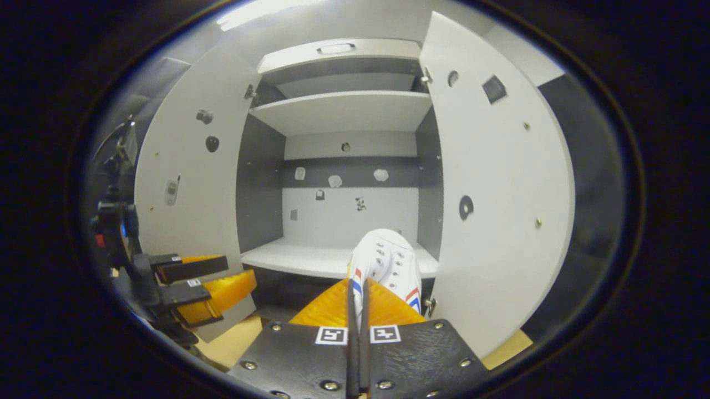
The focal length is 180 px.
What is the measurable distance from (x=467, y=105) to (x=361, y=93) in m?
0.264

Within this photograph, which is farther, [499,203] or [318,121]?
[318,121]

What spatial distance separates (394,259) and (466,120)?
0.245 meters

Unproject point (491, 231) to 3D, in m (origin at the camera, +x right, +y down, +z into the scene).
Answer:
(0.160, 0.038, 0.163)

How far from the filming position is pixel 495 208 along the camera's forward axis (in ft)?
0.522

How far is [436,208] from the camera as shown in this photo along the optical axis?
40.2cm

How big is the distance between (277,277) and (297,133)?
1.976 ft

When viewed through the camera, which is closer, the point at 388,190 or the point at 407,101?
the point at 407,101

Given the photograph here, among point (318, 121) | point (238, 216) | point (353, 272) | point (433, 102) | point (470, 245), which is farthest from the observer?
point (318, 121)

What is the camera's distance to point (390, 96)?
1.160 ft

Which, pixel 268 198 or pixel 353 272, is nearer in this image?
pixel 353 272

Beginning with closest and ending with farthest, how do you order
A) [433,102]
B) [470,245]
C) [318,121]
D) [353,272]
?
[353,272]
[470,245]
[433,102]
[318,121]

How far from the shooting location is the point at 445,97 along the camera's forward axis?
0.248 m

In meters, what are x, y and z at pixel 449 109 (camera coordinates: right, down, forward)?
(0.168, -0.193, 0.246)

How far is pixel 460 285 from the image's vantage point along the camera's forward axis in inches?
8.51

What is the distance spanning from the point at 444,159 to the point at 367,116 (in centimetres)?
30.0

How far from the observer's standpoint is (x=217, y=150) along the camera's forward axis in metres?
0.281

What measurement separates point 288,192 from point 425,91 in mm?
601

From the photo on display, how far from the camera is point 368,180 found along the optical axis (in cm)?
61.5

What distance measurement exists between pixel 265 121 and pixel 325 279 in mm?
650

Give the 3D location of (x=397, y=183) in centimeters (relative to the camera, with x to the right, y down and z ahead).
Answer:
(14.5, -8.0, 60.4)

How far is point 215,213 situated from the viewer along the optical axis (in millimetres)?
291

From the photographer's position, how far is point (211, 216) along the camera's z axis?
27.9 centimetres
